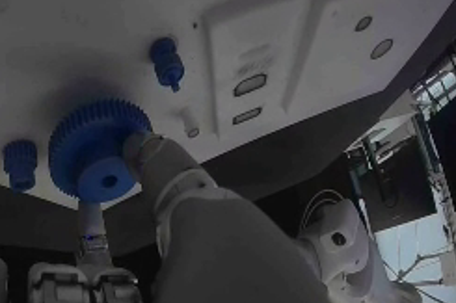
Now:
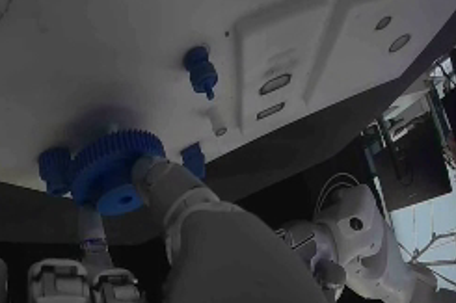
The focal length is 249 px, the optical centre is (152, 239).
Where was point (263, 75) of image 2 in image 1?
[236, 73]
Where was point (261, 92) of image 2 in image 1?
[235, 93]
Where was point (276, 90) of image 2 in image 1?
[251, 92]
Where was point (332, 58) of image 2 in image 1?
[310, 60]
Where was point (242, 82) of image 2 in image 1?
[215, 81]
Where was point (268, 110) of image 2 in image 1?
[245, 115]
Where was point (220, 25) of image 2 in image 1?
[187, 15]
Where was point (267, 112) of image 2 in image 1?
[243, 117]
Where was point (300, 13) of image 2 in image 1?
[272, 5]
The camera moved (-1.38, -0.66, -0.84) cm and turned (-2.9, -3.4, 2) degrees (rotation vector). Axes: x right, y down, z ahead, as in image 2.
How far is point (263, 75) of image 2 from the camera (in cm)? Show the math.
In image 1: (236, 73)
Lens distortion: too large to triangulate
Estimated depth ≈ 13.5 cm
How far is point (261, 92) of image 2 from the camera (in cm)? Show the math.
In image 1: (235, 93)
Lens distortion: too large to triangulate
Estimated depth ≈ 15.5 cm
